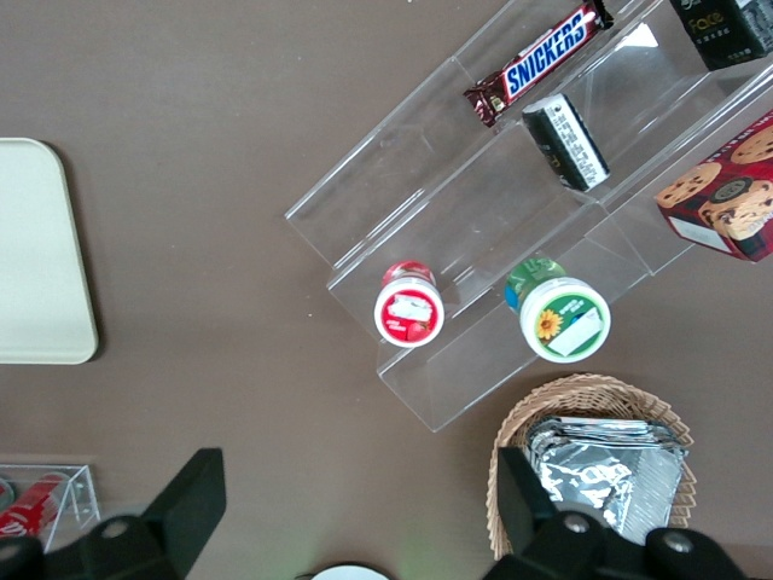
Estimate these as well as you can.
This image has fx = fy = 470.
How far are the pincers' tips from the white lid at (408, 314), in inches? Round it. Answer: Looks like 8 inches.
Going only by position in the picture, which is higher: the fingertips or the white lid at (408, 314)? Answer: In the picture, the white lid at (408, 314) appears higher than the fingertips.
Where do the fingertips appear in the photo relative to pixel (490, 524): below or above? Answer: In the photo, the fingertips are above pixel (490, 524).
